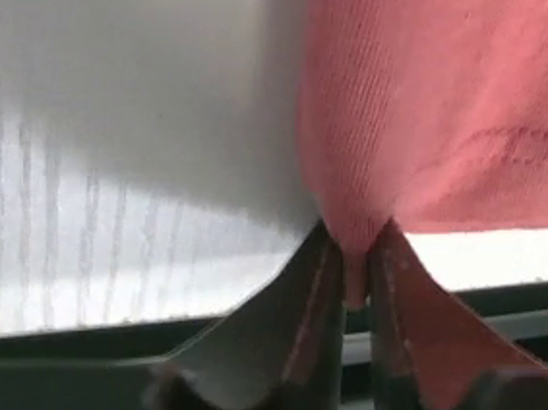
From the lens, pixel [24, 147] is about 11.6cm away.
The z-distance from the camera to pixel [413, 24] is 11.4cm.
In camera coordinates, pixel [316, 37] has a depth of 11.3cm.
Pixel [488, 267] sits 17.4cm from the camera.
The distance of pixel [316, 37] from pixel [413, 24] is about 1.5cm.
